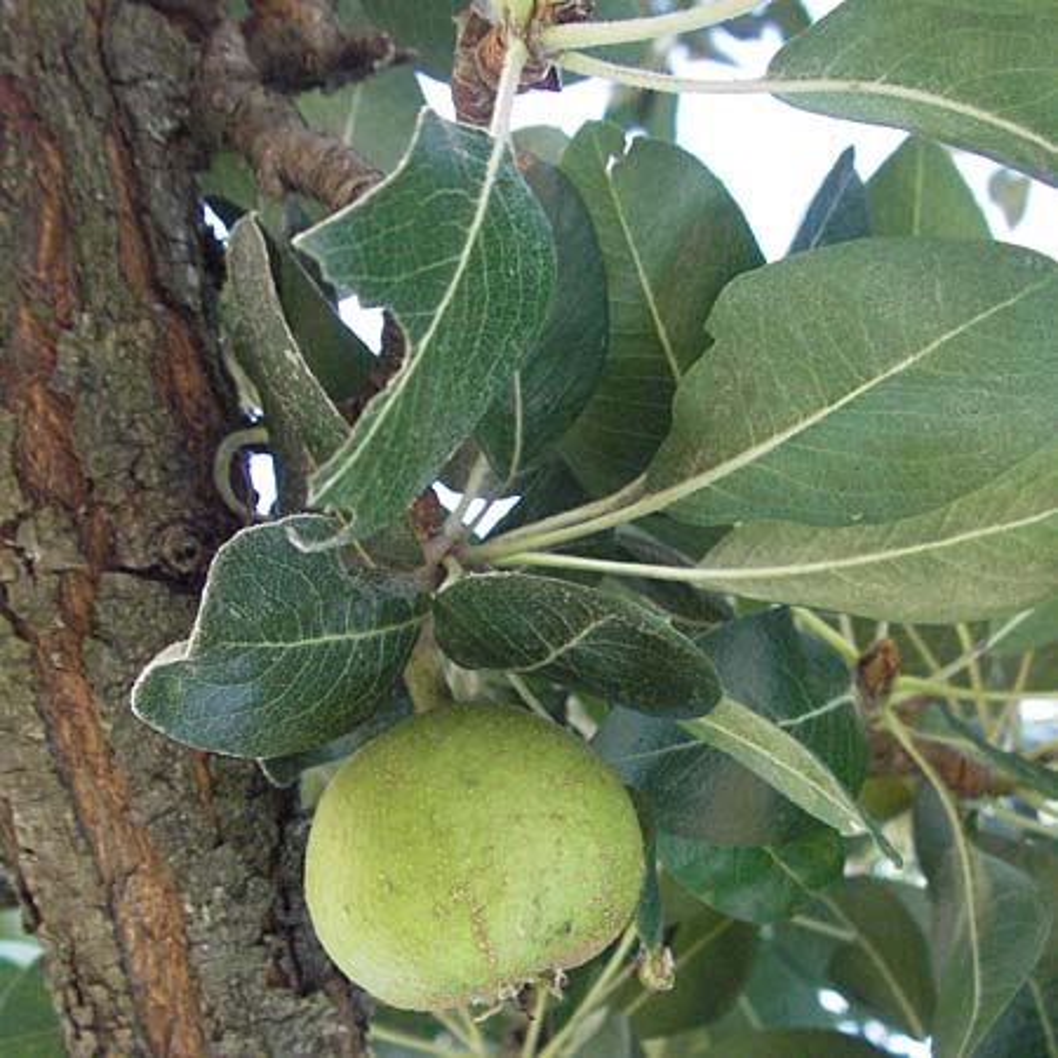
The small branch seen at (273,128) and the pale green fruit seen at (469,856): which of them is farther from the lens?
The small branch
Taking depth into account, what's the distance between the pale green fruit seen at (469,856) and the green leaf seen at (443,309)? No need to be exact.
3 inches
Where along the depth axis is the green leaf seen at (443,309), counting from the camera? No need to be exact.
13 inches
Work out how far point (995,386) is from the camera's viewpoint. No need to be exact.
15 inches
